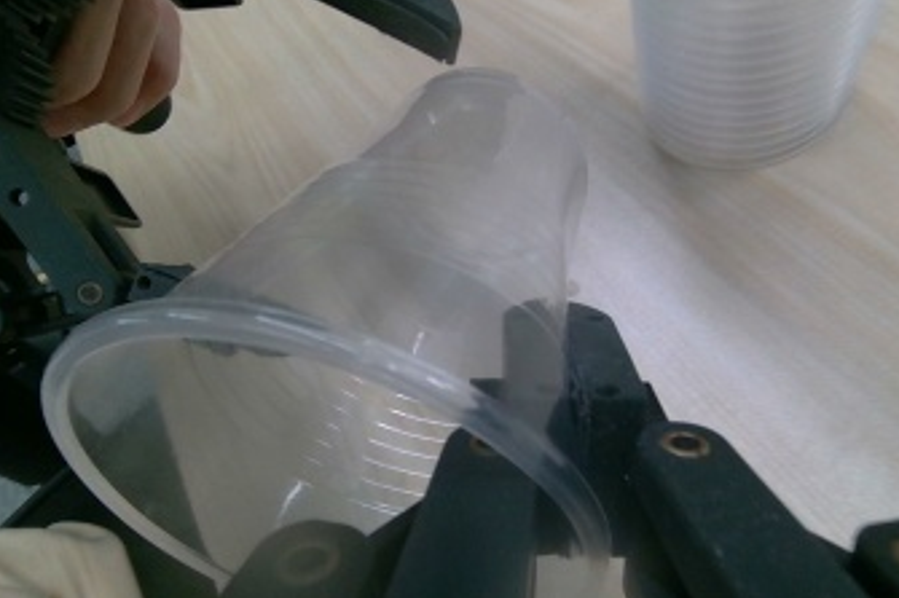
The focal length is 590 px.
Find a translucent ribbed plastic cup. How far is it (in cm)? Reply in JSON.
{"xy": [750, 54], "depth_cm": 16.2}
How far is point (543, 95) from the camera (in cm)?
23.9
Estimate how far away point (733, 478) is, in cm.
6.5
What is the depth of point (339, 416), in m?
0.146
